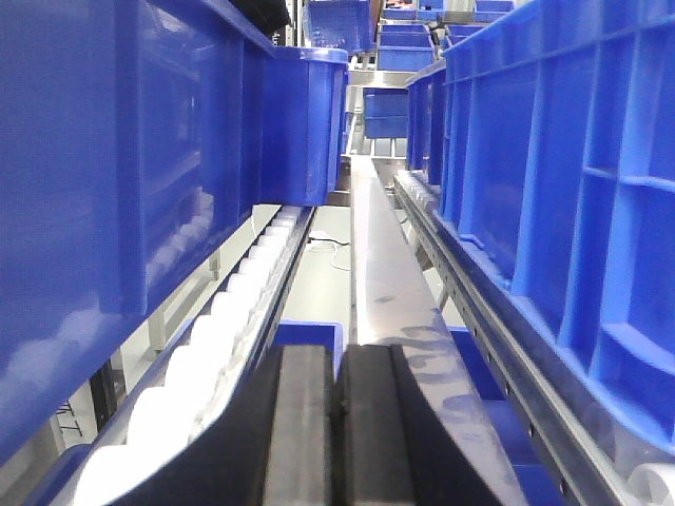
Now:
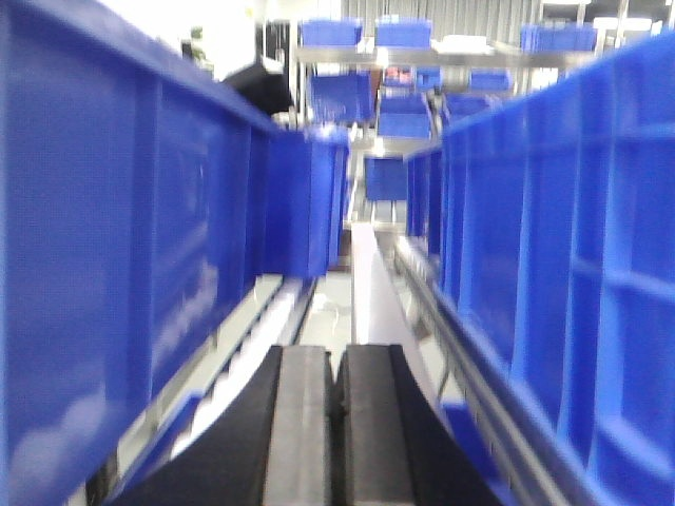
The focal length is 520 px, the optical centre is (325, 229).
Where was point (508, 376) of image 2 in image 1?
[509, 293]
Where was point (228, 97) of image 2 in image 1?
[218, 1]
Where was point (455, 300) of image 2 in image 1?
[455, 226]
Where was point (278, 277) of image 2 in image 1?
[276, 206]
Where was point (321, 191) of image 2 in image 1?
[319, 115]
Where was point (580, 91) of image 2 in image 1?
out of view
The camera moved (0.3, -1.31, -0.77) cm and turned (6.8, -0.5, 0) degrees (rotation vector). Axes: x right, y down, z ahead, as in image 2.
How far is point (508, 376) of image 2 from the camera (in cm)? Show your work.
Match in image 1: (509, 293)
Lens distortion: small
With the camera's turn undone = (509, 293) rotated by (-6.8, 0.5, 0) degrees = (518, 357)
Disparity in y = 357 - 376 = -19 px
Pixels from centre = 357 - 229 = 128 px
Depth = (focal length · move down - pixels from centre · move ahead) / disparity = (520 · (-1.31) - 128 · (-0.77)) / (-19) = (-681.2 - (-98.56)) / (-19) = -582.64 / (-19) = 30.7 cm
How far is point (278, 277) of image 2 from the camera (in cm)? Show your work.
Match in image 1: (276, 206)
Lens distortion: small
With the camera's turn undone = (276, 206) rotated by (-6.8, 0.5, 0) degrees = (280, 268)
Disparity in y = 268 - 277 = -9 px, too small to triangulate
Depth ≈ 59.8 cm
